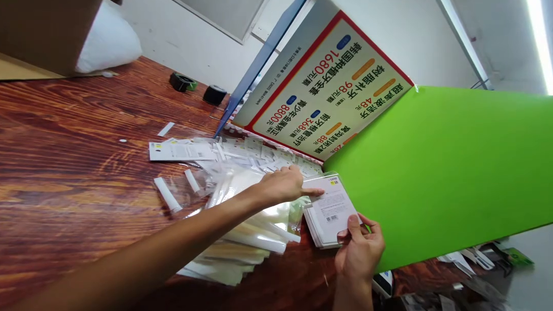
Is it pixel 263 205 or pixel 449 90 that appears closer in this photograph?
pixel 263 205

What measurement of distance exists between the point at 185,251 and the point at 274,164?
440 mm

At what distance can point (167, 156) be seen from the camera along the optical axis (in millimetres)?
430

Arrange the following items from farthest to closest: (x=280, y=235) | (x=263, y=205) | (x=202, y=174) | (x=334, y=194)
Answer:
(x=202, y=174)
(x=334, y=194)
(x=280, y=235)
(x=263, y=205)

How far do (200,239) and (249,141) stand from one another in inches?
21.96

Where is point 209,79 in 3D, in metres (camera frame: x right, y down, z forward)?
(-0.663, -1.025, 1.725)

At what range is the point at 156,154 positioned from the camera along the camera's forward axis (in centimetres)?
42.6

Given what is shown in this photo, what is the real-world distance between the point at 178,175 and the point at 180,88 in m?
0.625

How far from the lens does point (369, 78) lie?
0.549 meters

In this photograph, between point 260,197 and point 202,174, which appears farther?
point 202,174

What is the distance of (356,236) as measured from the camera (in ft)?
0.885

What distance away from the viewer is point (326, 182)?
1.134ft

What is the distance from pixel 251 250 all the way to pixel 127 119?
0.538 m

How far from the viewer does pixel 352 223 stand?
0.977 ft

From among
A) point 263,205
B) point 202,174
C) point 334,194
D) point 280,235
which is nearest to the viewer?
point 263,205

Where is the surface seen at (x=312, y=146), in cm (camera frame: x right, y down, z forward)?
(18.3, -6.2, 80.9)

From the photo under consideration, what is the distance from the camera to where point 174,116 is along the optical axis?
0.608 m

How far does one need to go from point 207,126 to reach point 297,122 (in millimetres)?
363

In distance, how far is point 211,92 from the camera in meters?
0.823

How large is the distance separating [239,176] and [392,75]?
70.2 cm

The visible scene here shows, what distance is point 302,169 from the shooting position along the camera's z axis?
682 millimetres

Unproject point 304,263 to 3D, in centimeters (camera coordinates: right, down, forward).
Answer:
(6.1, 31.0, 34.9)
